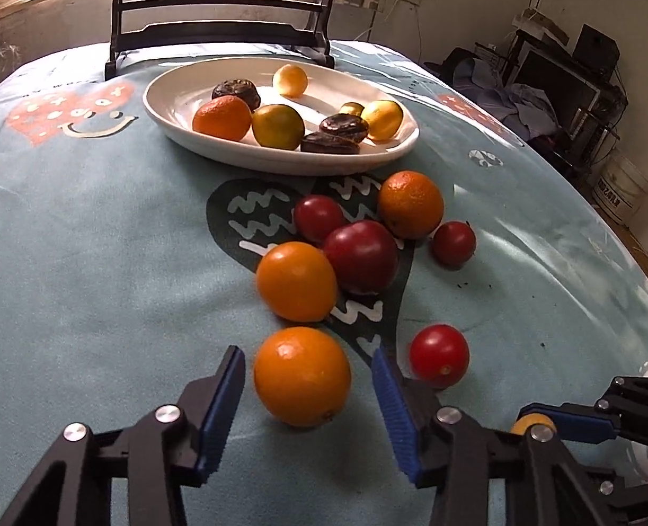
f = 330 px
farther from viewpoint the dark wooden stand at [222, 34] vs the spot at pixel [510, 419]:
The dark wooden stand at [222, 34].
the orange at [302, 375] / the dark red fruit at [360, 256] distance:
70 mm.
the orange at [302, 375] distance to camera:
106 mm.
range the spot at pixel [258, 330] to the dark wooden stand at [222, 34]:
499 mm.
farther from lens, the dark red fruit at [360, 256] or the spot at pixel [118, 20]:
The spot at pixel [118, 20].
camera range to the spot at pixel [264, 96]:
319 mm.
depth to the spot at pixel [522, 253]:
237 mm.
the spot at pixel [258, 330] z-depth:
147 mm.
